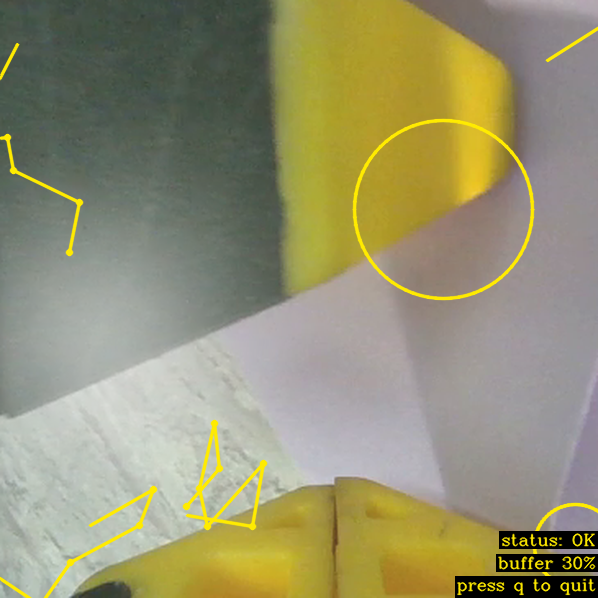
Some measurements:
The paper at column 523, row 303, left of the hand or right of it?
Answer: To line up with the paper at column 523, row 303, the gripper must shift right.
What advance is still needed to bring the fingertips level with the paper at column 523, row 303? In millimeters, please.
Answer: The remaining forward travel before the fingers are even with the paper at column 523, row 303 is 14 millimeters.
